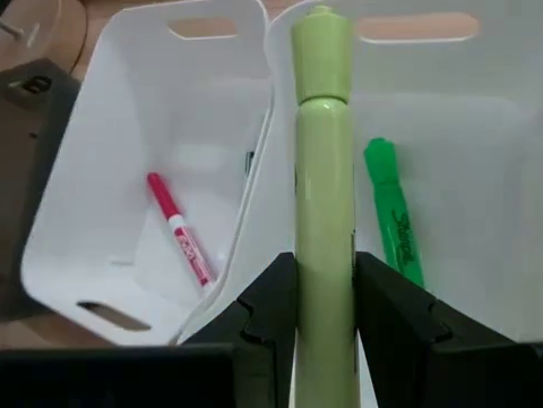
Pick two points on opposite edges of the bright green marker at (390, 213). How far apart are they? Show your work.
True size ≈ 1.7 cm
Edges: (377, 217), (408, 210)
Size in pixels = √((408 - 377)² + (217 - 210)²) = 32 px
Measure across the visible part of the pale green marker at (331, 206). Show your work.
True size ≈ 1.6 cm
Edges: (296, 207), (355, 206)
Size in pixels = √((355 - 296)² + (207 - 206)²) = 59 px
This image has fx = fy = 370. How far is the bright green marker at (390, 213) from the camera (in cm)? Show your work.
Depth = focal length · true size / size in pixels = 370 · 1.7 / 32 = 19.7 cm
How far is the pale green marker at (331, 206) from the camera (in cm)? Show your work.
Depth = focal length · true size / size in pixels = 370 · 1.6 / 59 = 10.0 cm
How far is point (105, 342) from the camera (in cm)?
29.1
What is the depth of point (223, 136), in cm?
28.1
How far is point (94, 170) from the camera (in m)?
0.258
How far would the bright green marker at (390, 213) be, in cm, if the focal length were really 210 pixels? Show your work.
Depth = focal length · true size / size in pixels = 210 · 1.7 / 32 = 11.2 cm
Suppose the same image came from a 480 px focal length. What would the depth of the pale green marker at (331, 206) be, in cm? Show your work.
Depth = focal length · true size / size in pixels = 480 · 1.6 / 59 = 13.0 cm
